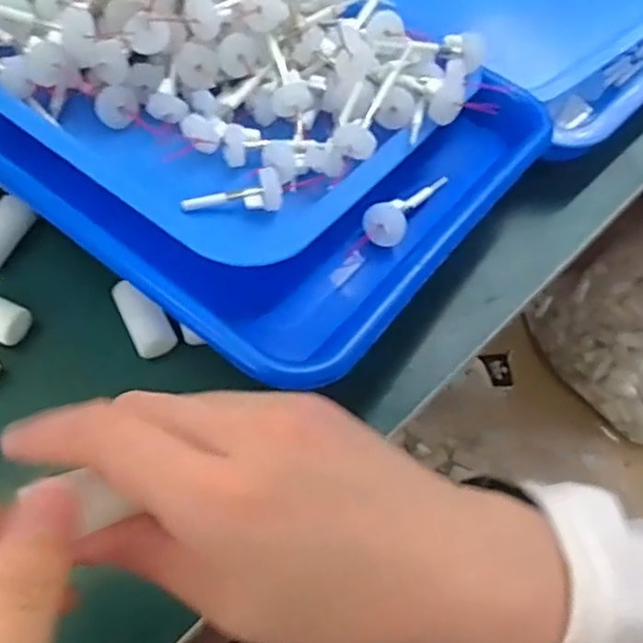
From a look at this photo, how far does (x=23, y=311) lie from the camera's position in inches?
13.54

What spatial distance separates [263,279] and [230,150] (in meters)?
0.068

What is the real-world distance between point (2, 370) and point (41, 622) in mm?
207

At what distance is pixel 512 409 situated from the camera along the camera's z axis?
43.04 inches

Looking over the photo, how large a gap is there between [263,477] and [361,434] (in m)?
0.042

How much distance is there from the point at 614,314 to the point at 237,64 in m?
0.871

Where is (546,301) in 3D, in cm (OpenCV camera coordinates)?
(40.3, -3.5, 117.8)

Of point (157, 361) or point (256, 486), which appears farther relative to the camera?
point (157, 361)

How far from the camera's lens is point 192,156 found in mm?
336

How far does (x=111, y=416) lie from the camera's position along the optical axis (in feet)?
0.582

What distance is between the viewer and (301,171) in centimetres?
34.2

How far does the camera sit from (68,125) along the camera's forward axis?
0.341 m

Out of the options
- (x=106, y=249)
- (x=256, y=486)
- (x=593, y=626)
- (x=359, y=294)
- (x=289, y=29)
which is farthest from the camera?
(x=289, y=29)

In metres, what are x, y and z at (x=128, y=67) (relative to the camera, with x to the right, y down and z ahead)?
(-0.098, -0.129, 0.336)

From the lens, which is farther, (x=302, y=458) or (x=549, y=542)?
(x=549, y=542)

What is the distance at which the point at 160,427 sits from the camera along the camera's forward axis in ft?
0.580

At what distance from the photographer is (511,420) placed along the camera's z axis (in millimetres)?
1090

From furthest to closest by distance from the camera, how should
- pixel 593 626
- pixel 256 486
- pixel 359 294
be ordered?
pixel 359 294
pixel 593 626
pixel 256 486

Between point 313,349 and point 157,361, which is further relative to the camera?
point 157,361

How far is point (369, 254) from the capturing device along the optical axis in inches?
13.04

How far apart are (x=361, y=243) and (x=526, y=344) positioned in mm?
890

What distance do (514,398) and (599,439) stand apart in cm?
16.4

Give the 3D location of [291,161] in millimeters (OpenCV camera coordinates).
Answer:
(-15, -80, 329)
